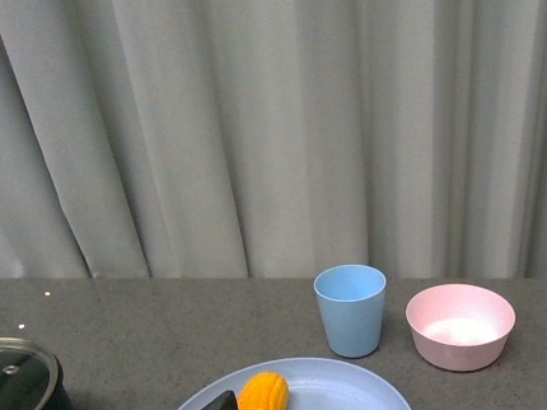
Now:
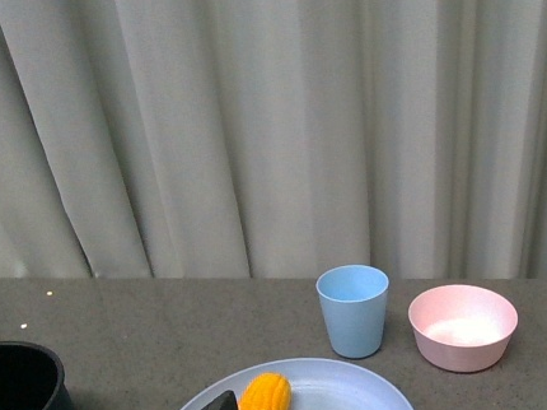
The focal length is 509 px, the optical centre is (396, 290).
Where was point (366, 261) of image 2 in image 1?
[364, 261]
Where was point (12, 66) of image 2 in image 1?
[9, 67]
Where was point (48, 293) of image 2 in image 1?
[46, 293]
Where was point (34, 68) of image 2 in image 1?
[32, 68]
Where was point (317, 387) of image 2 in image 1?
[315, 387]
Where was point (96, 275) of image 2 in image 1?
[93, 276]
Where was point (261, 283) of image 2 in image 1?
[259, 283]
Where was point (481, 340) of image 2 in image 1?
[479, 339]
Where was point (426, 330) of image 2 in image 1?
[424, 329]
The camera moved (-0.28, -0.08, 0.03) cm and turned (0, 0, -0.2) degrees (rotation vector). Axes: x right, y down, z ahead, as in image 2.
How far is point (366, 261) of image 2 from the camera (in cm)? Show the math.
Match in image 1: (364, 261)
Lens distortion: small
Corrected for the turn = (364, 261) rotated by (0, 0, 0.2) degrees = (364, 261)
Shift in x = 364 − 366 = -2 px, too small to triangulate
Estimated depth ≈ 70.7 cm
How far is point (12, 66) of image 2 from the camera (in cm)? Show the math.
Match in image 1: (9, 67)
Lens distortion: small
Corrected for the turn = (9, 67) rotated by (0, 0, 0.2) degrees = (10, 66)
Shift in x = 10 − 12 = -2 px, too small to triangulate
Estimated depth ≈ 57.7 cm
